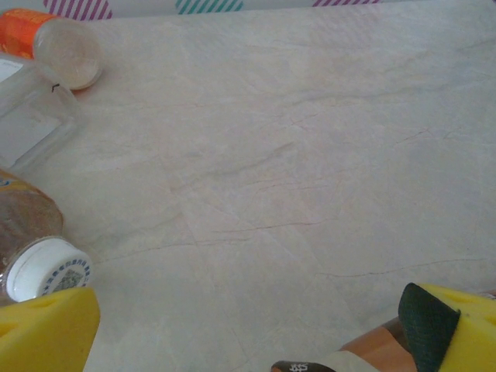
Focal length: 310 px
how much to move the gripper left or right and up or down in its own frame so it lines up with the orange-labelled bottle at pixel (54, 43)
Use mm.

left by 163, up by 69

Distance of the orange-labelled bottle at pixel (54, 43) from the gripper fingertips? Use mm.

279

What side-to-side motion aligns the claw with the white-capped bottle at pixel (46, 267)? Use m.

left by 0.085

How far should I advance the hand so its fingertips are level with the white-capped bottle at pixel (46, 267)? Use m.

0.031

